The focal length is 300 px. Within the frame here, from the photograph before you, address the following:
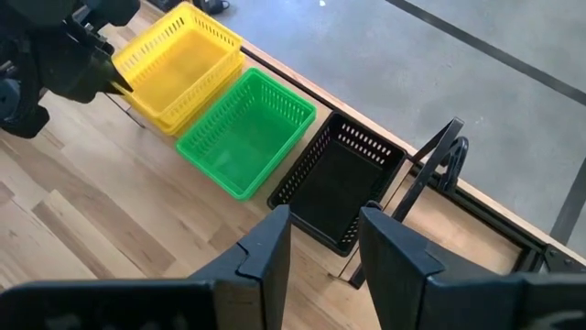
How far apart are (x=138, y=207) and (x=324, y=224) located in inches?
11.39

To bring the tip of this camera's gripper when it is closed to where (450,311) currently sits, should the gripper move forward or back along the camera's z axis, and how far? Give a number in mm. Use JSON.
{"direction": "back", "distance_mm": 56}

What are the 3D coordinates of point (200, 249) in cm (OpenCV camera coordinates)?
(-14.4, 12.3, 43.7)

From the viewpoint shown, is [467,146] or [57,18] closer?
[57,18]

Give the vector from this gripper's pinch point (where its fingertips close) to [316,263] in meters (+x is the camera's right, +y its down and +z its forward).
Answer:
(0.017, 0.123, 0.323)

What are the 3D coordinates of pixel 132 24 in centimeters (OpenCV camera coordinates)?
(-33.1, -28.5, 58.9)

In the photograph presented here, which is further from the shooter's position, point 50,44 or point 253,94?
point 253,94

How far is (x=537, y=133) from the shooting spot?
146.9 centimetres

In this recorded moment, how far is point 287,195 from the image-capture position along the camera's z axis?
0.396m

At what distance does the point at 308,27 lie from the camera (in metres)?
1.705

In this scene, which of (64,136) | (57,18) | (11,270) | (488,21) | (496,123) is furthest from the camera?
(488,21)

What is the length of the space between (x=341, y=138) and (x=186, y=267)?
292 mm

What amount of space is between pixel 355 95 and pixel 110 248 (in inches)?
52.67

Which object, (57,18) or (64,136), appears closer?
(57,18)

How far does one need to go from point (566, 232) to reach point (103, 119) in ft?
5.759

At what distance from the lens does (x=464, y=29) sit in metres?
1.705

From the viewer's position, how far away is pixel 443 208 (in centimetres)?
45.8

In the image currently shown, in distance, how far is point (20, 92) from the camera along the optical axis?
0.301 m

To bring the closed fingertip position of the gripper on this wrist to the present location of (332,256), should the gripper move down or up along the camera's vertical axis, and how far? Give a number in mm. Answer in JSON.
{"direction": "down", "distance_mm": 113}

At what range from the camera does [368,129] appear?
1.284 feet

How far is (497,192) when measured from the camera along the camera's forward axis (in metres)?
1.360

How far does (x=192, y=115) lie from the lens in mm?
409

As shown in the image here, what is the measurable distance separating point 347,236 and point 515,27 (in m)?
2.017

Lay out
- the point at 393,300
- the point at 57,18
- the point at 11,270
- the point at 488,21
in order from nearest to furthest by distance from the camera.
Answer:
the point at 393,300 < the point at 57,18 < the point at 11,270 < the point at 488,21

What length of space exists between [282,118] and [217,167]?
12.0 cm

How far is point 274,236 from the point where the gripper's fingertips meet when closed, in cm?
3.6

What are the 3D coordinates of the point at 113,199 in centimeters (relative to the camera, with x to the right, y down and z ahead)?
(-28.8, 5.2, 46.3)
